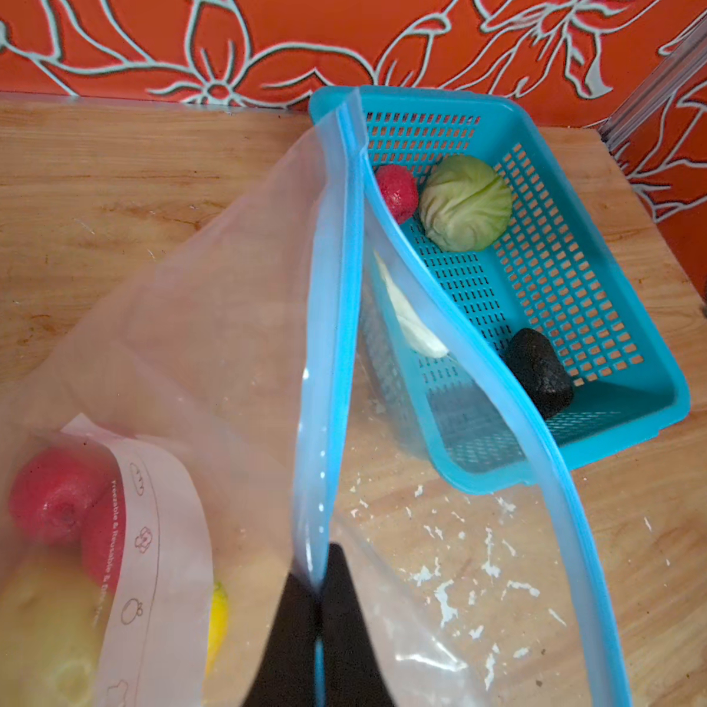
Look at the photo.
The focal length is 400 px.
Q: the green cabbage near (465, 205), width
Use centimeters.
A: 9.5 cm
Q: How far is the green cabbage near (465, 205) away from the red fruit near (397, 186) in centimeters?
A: 7.1 cm
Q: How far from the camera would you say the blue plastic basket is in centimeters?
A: 42.4 cm
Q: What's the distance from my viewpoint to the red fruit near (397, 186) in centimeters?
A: 41.8 cm
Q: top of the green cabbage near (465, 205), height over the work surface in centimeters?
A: 8.7 cm
